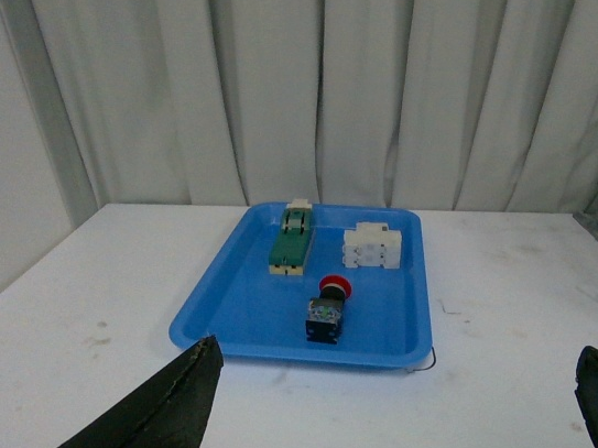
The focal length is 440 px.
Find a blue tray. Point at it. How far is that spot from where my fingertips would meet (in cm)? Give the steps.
Where the fingertips would meet: at (390, 342), depth ≈ 10.2 cm
Blue tray: at (253, 308), depth ≈ 51.0 cm
Ahead = object depth − fingertip depth = 51.0 − 10.2 = 40.8 cm
Right of the fingertips ≈ -12.3 cm
Down from the fingertips ≈ 4.7 cm
Distance = √(ahead² + right² + down²) = √(40.8² + (-12.3)² + 4.7²) = 42.9 cm
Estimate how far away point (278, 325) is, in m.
0.487
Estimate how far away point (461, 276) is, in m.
0.577
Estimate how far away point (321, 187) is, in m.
0.711
